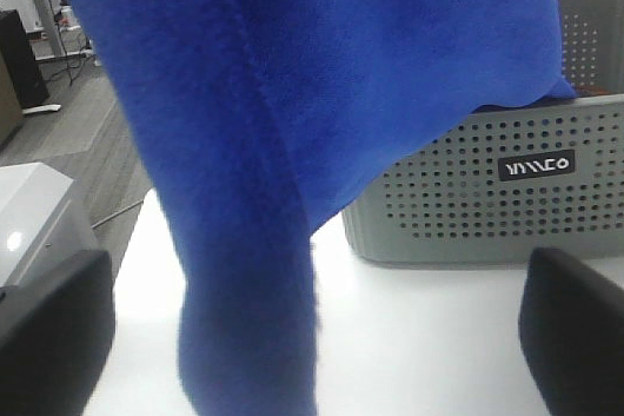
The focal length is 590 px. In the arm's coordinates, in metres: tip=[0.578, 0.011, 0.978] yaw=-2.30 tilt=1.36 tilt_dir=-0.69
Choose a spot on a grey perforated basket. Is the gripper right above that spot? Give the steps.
Grey perforated basket: pixel (528, 171)
Going straight down, the gripper lands: below the image
Gap right in the image: about 0.123 m
Gap up in the image: about 0.242 m
Image right, in the arm's axes = (cos(yaw), sin(yaw)) = (cos(-2.30), sin(-2.30)) = (-0.666, -0.746)
Image up, in the arm's axes = (-sin(yaw), cos(yaw)) = (0.746, -0.666)
Move = gap right * image right + gap up * image up = 0.123 * (-0.666, -0.746) + 0.242 * (0.746, -0.666) = (0.099, -0.253) m
Target = tip + move = (0.578, 0.011) + (0.099, -0.253) = (0.677, -0.242) m
Length of the move = sqrt(0.099^2 + (-0.253)^2) = 0.272 m
Lined up (within 0.02 m)? 0.272 >= 0.02, so no
